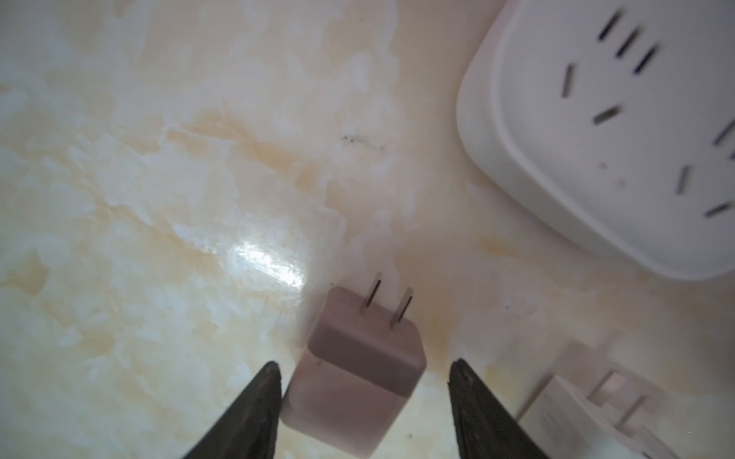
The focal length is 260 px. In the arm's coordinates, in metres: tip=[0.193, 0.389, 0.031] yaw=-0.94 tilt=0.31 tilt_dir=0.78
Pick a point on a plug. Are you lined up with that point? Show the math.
Plug: at (358, 369)
Spot straight below the gripper: (362, 377)
Error right in the picture ≈ -0.001 m
Error up in the picture ≈ 0.008 m
Picture right, in the arm's axes = (cos(yaw), sin(yaw)) = (cos(-0.94), sin(-0.94)) = (0.590, -0.808)
Picture up, in the arm's axes = (-sin(yaw), cos(yaw)) = (0.808, 0.590)
Move = error right * picture right + error up * picture up = -0.001 * (0.590, -0.808) + 0.008 * (0.808, 0.590) = (0.006, 0.006) m
Target = tip + move = (0.193, 0.389) + (0.006, 0.006) = (0.199, 0.395) m
Length of the move = sqrt(0.006^2 + 0.006^2) = 0.008 m
Lined up (within 0.02 m)? 0.008 < 0.02, so yes
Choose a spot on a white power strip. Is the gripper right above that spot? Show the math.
White power strip: at (596, 139)
Spot straight below the gripper: (362, 377)
Error right in the picture ≈ 0.062 m
Error up in the picture ≈ 0.076 m
Picture right, in the arm's axes = (cos(yaw), sin(yaw)) = (cos(-0.94), sin(-0.94)) = (0.590, -0.808)
Picture up, in the arm's axes = (-sin(yaw), cos(yaw)) = (0.808, 0.590)
Move = error right * picture right + error up * picture up = 0.062 * (0.590, -0.808) + 0.076 * (0.808, 0.590) = (0.098, -0.005) m
Target = tip + move = (0.193, 0.389) + (0.098, -0.005) = (0.291, 0.384) m
Length of the move = sqrt(0.098^2 + (-0.005)^2) = 0.098 m
Lined up (within 0.02 m)? 0.098 >= 0.02, so no
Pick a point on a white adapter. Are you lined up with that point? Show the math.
White adapter: at (588, 417)
Spot straight below the gripper: (362, 377)
Error right in the picture ≈ 0.083 m
Error up in the picture ≈ -0.014 m
Picture right, in the arm's axes = (cos(yaw), sin(yaw)) = (cos(-0.94), sin(-0.94)) = (0.590, -0.808)
Picture up, in the arm's axes = (-sin(yaw), cos(yaw)) = (0.808, 0.590)
Move = error right * picture right + error up * picture up = 0.083 * (0.590, -0.808) + (-0.014) * (0.808, 0.590) = (0.038, -0.075) m
Target = tip + move = (0.193, 0.389) + (0.038, -0.075) = (0.231, 0.314) m
Length of the move = sqrt(0.038^2 + (-0.075)^2) = 0.084 m
Lined up (within 0.02 m)? 0.084 >= 0.02, so no
